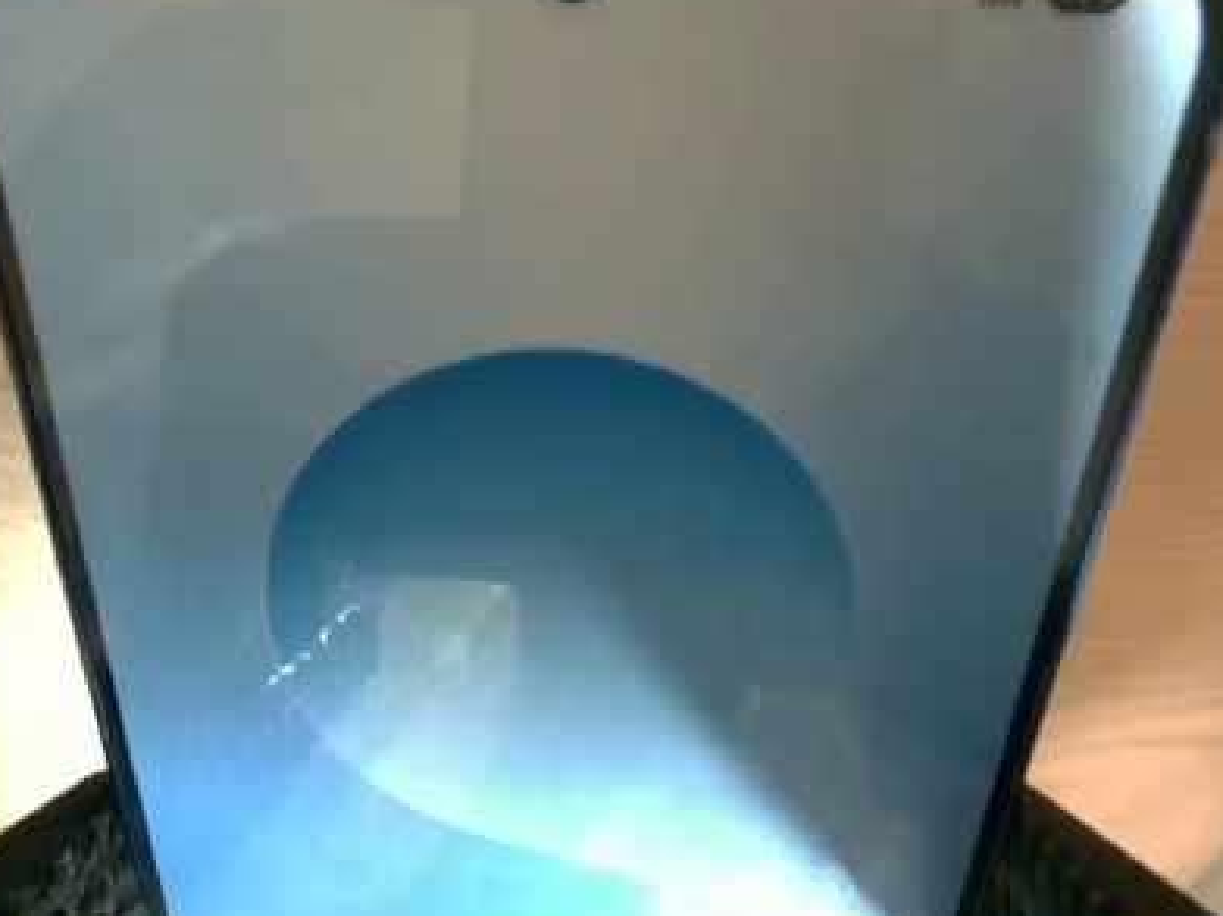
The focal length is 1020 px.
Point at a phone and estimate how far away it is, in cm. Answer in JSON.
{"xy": [583, 248], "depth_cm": 6.4}
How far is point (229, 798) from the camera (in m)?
0.08
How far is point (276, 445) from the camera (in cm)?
7.1
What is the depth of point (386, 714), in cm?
8.0
